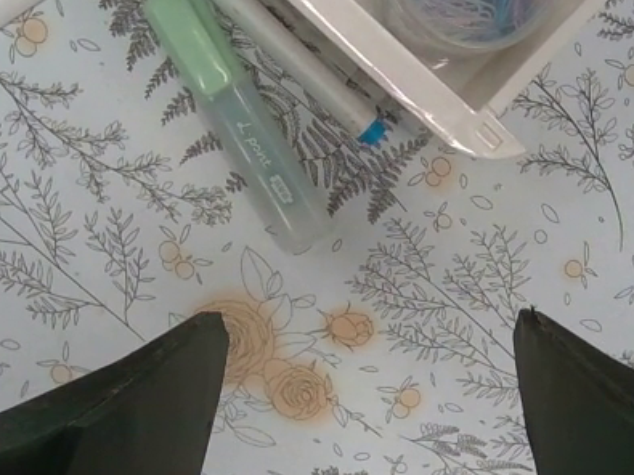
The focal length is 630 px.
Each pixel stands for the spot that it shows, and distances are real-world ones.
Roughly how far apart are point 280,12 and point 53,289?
0.156 m

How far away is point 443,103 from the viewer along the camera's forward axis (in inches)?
7.68

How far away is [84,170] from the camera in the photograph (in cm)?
27.9

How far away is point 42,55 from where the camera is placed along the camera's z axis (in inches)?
10.64

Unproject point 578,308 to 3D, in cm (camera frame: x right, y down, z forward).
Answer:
(12.3, 3.3, 28.5)

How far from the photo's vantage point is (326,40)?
0.265 meters

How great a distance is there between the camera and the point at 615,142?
0.270m

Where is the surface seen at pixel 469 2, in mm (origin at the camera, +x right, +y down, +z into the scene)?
(53, -82, 215)

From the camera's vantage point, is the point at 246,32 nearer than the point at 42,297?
Yes

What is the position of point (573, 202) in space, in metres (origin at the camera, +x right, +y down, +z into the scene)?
(0.116, -0.016, 0.276)

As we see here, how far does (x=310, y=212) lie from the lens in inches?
10.59

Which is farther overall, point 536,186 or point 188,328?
point 536,186

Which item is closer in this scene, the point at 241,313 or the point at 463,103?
the point at 463,103

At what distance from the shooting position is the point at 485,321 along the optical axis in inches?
11.31

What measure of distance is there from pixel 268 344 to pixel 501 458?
12.7cm

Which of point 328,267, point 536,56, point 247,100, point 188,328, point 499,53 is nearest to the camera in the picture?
point 188,328

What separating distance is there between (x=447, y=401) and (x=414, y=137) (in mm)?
126

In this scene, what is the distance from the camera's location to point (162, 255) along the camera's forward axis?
0.285m

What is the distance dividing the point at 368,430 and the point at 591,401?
0.710ft

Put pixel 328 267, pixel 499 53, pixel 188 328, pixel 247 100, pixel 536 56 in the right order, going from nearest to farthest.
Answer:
pixel 188 328 → pixel 536 56 → pixel 499 53 → pixel 247 100 → pixel 328 267

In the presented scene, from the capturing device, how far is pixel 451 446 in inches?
11.80

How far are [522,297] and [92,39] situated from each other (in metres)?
0.217

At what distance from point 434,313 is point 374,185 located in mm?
65
